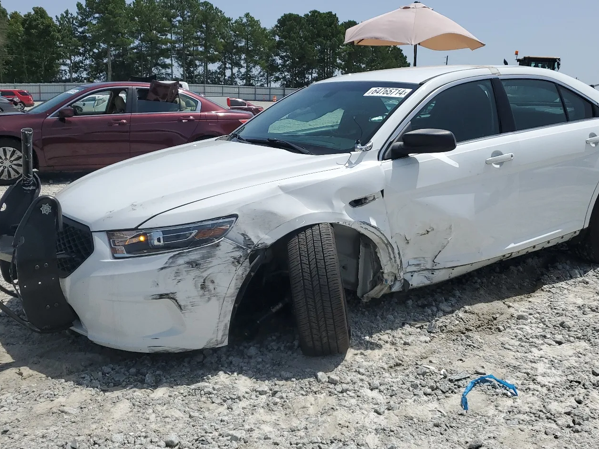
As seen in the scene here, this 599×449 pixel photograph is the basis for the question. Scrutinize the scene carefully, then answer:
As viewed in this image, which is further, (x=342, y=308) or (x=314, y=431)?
(x=342, y=308)

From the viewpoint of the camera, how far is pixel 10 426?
2789 millimetres

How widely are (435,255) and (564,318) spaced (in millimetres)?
1004

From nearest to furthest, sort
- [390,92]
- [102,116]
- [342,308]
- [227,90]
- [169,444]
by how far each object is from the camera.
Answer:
1. [169,444]
2. [342,308]
3. [390,92]
4. [102,116]
5. [227,90]

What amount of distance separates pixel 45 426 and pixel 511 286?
3.24m

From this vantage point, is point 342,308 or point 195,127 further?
point 195,127

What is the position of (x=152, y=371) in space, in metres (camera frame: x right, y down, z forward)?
(-0.76, 0.76, 3.28)

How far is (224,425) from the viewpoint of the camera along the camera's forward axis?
280cm

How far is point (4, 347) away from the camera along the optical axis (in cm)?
356

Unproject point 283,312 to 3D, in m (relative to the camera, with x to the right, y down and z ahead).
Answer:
(-0.10, 0.53, 3.73)

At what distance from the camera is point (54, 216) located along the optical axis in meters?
3.15

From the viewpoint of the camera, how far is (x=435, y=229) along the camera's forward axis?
3.63 meters

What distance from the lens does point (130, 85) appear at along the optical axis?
9.49 m

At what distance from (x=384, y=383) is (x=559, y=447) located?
885mm

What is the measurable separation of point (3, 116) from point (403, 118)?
23.9 ft

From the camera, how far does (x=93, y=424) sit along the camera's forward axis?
2792 millimetres

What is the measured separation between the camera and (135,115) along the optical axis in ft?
30.8

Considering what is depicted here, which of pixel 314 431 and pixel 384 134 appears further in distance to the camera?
pixel 384 134

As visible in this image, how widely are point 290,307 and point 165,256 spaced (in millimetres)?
1006

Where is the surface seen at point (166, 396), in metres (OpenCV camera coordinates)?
(-0.64, 0.83, 3.03)

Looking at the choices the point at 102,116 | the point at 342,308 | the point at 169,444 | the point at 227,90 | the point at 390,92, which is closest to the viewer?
the point at 169,444

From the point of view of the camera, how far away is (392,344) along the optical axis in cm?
359

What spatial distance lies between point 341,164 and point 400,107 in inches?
23.8
